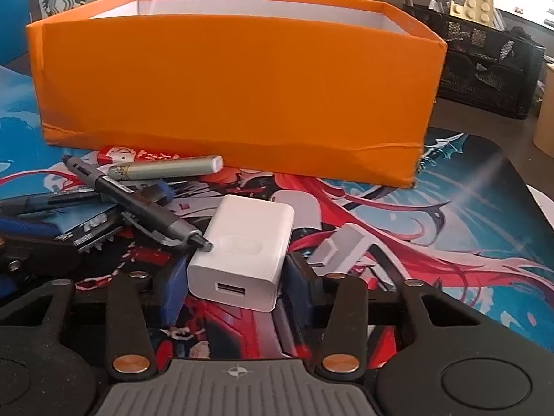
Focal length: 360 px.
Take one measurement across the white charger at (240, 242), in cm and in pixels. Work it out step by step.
Physical size ≈ 4.9 cm
Edges: (227, 305), (251, 198)
Size in pixels = √((251 - 227)² + (305 - 198)²) = 110 px
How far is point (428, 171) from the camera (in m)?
0.25
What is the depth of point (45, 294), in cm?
7.9
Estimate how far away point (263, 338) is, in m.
0.14
